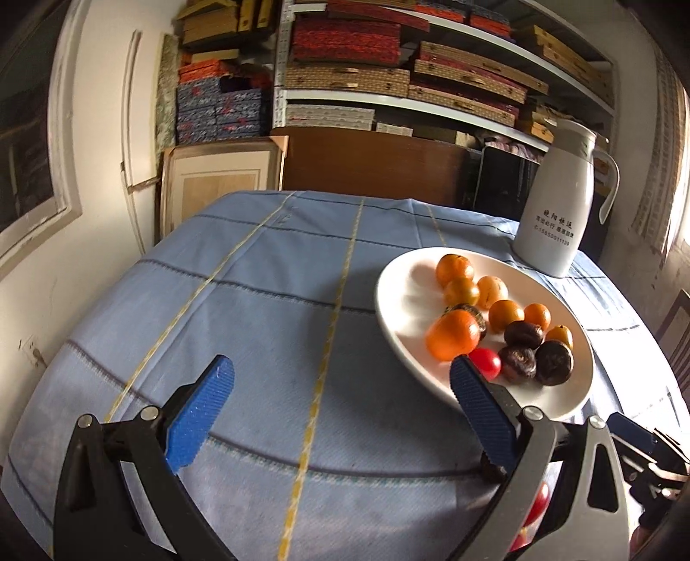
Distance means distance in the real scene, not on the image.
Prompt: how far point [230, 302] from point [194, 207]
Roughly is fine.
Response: 110 centimetres

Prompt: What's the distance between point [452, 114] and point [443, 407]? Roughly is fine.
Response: 121 centimetres

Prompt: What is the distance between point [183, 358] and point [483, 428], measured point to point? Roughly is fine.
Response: 22 centimetres

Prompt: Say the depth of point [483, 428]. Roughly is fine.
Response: 7 centimetres

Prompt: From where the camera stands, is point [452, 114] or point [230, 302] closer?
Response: point [230, 302]

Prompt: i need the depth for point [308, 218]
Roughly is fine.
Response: 46 centimetres

